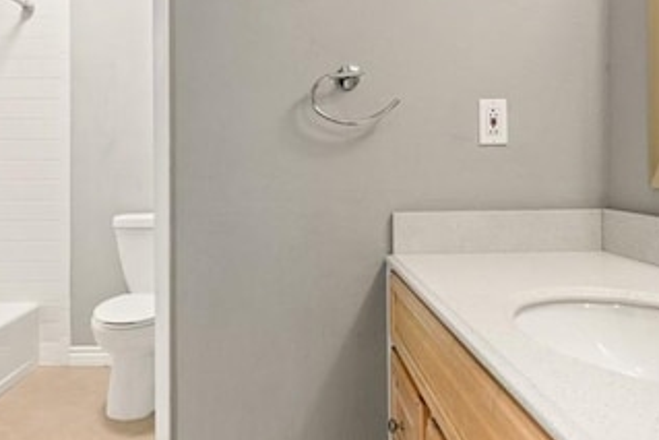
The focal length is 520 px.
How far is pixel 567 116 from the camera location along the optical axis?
1.36 meters

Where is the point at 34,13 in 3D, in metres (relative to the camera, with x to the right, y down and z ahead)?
(-1.54, -1.07, 2.50)

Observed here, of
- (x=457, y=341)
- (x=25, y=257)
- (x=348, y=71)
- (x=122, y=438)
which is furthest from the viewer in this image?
(x=25, y=257)

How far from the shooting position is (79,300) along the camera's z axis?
2.69 m

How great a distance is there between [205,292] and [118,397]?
116cm

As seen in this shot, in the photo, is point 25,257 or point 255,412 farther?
point 25,257

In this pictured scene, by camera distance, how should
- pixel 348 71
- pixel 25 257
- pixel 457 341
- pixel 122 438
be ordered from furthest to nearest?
pixel 25 257
pixel 122 438
pixel 348 71
pixel 457 341

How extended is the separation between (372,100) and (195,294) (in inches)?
26.2

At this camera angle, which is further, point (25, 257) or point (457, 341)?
point (25, 257)

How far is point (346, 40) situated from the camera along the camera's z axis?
129cm

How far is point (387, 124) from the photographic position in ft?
4.33

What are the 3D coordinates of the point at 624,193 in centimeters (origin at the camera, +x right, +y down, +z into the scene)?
(71, -7, 133)

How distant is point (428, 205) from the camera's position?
135cm

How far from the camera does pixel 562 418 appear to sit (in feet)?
1.60

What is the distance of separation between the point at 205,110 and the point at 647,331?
1.02 metres

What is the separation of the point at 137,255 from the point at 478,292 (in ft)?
6.54

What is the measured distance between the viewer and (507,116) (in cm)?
135

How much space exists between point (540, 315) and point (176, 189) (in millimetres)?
855

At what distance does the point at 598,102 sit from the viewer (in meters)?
1.37

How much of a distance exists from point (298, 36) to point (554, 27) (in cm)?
65

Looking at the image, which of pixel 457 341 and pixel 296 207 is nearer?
pixel 457 341

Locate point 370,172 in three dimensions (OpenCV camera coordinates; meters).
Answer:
(0.10, -0.13, 1.33)

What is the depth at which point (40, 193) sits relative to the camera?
2618 mm
